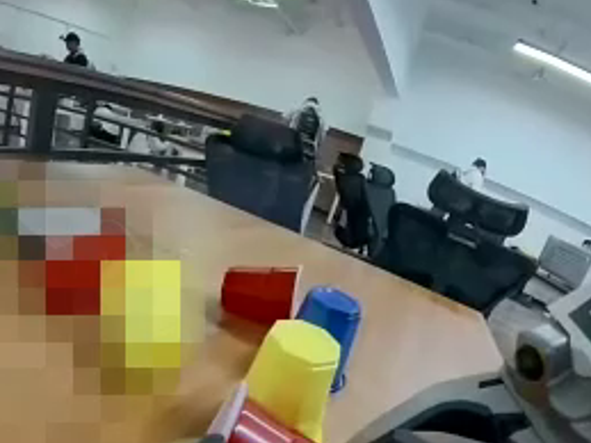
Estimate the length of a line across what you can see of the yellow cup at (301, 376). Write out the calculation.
Real size ≈ 4.9 cm
Edges: (256, 354), (330, 391)
Size in the image = √((330 − 256)² + (391 − 354)²) = 83 px
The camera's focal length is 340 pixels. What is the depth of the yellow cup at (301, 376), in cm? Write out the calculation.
Depth = focal length × real size ÷ size in the image = 340 × 4.9 ÷ 83 = 20.1 cm
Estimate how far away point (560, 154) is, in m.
3.913
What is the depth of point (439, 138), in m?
4.364
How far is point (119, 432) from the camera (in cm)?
18.4
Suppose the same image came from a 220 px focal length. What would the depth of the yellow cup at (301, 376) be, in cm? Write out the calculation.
Depth = focal length × real size ÷ size in the image = 220 × 4.9 ÷ 83 = 13.0 cm
